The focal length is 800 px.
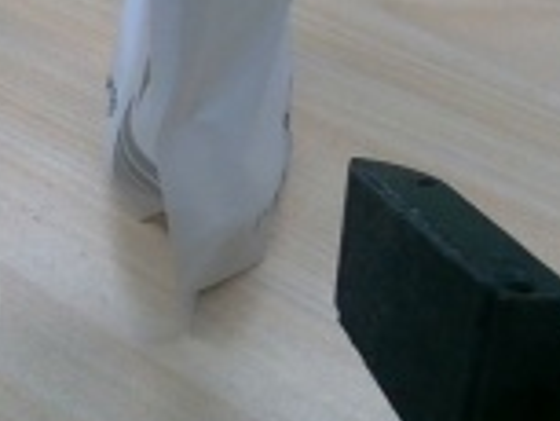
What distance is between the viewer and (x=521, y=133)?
0.708ft

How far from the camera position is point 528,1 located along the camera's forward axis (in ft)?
0.82

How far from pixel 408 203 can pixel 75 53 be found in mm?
151

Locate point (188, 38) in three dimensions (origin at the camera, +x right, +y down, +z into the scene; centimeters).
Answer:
(-1.3, -2.4, 10.8)

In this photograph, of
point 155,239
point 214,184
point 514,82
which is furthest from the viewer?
point 514,82

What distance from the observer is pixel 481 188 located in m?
0.20

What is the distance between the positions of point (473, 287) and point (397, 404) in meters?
0.02

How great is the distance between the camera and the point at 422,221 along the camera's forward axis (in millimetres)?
88

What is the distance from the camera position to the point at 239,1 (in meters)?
0.11

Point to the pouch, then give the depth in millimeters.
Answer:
(214, 5), 109 millimeters

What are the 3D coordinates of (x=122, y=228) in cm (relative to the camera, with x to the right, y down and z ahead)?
(-3.7, 0.4, 18.2)

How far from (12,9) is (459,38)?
0.424 feet

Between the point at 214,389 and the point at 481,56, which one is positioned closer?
the point at 214,389

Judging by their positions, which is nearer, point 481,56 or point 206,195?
point 206,195

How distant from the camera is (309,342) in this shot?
0.17 m

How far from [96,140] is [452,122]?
90 mm

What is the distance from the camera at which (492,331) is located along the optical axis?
0.251 feet

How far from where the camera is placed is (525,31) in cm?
24.2
